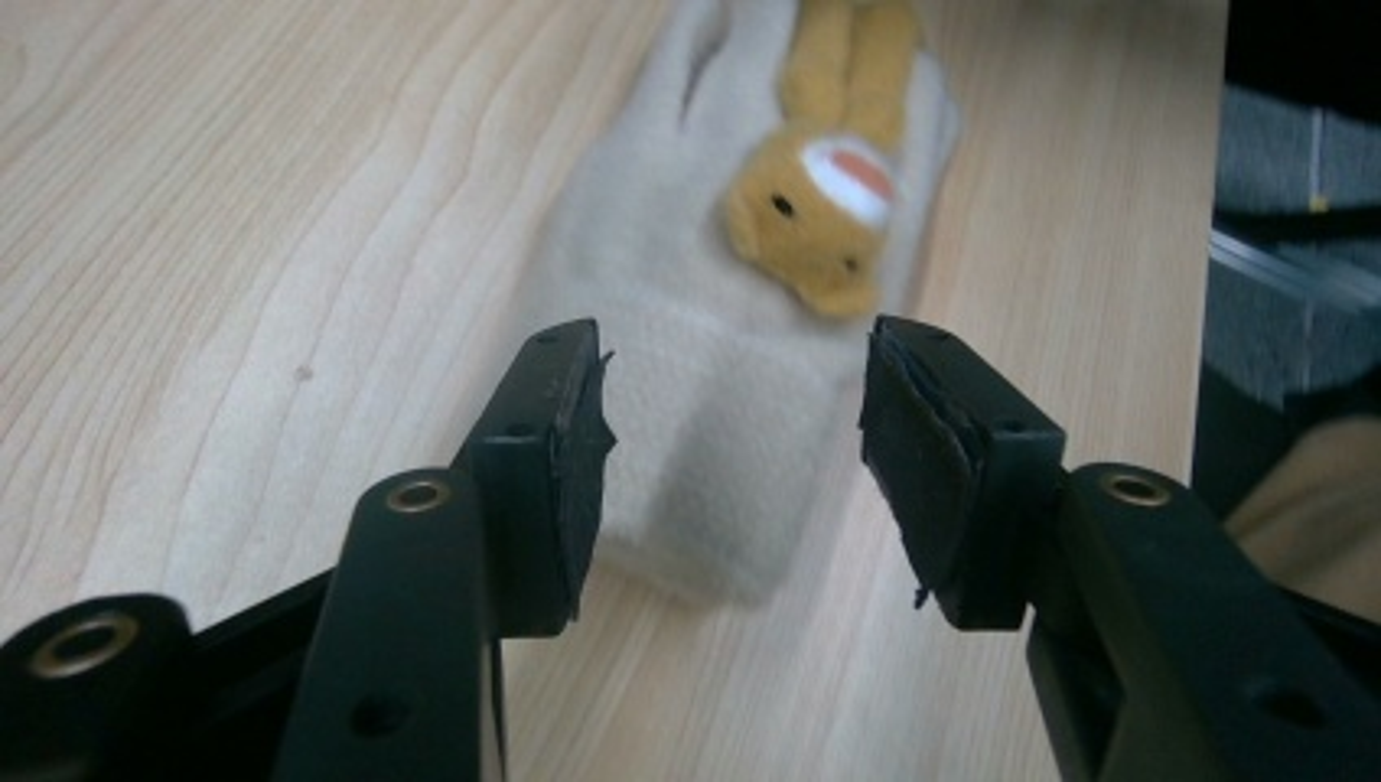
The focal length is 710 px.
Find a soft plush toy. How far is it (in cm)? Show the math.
Pixel: (809, 203)
Edge pixels: (766, 139), (894, 163)
Apparent size = sqrt((894 - 766)^2 + (163 - 139)^2) = 130 px
Physical size: about 2.9 cm
Depth = focal length * physical size / apparent size = 710 * 2.9 / 130 = 15.8 cm
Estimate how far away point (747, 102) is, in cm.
18.0
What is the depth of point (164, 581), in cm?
15.4
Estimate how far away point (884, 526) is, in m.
0.18
